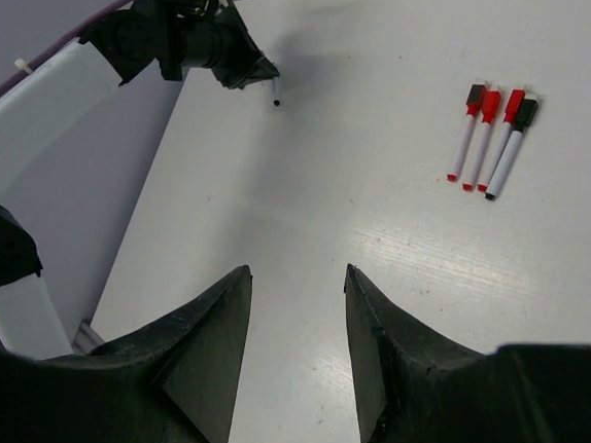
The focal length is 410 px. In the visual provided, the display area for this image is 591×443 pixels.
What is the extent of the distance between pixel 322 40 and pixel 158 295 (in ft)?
1.604

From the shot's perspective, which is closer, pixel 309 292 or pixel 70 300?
pixel 309 292

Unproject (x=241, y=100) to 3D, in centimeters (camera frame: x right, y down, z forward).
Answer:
(-9.2, -20.7, 69.5)

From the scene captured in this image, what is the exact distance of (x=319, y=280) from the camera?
490mm

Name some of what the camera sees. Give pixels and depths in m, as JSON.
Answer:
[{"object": "black cap", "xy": [526, 111], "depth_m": 0.381}]

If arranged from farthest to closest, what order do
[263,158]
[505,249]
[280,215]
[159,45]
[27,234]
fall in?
[263,158] → [280,215] → [159,45] → [27,234] → [505,249]

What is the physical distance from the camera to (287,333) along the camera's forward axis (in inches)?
19.62

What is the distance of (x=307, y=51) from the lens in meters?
0.621

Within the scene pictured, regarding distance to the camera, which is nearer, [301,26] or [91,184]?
[301,26]

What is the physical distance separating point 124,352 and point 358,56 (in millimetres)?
555

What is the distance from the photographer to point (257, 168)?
0.619 meters

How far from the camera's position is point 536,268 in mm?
348

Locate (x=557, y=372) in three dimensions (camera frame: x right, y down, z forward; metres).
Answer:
(0.021, 0.012, 0.031)

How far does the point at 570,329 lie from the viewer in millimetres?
320

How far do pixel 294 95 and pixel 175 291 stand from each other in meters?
0.365

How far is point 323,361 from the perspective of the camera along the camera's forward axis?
456mm

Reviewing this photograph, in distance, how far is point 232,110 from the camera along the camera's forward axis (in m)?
0.703

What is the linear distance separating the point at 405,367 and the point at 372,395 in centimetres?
2.4
